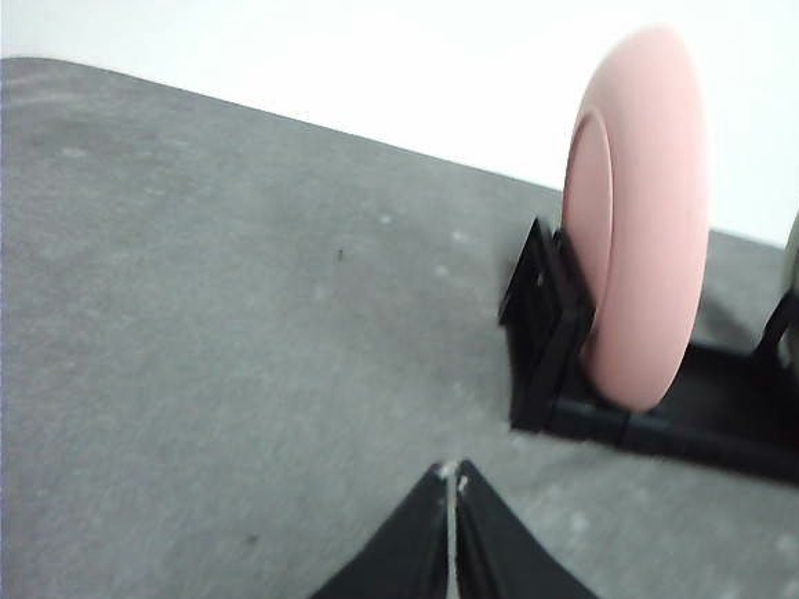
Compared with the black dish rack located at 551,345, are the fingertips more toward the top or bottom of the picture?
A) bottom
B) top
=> A) bottom
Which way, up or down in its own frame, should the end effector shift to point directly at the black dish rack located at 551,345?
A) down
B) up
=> A) down
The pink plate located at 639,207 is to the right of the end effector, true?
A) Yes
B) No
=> A) Yes
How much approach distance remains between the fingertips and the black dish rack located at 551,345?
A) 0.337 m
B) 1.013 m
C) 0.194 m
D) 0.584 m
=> C) 0.194 m
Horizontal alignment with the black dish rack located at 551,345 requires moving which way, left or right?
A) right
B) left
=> A) right
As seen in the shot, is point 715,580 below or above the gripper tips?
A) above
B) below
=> B) below
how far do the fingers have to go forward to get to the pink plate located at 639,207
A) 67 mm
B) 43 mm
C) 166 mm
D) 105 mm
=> C) 166 mm
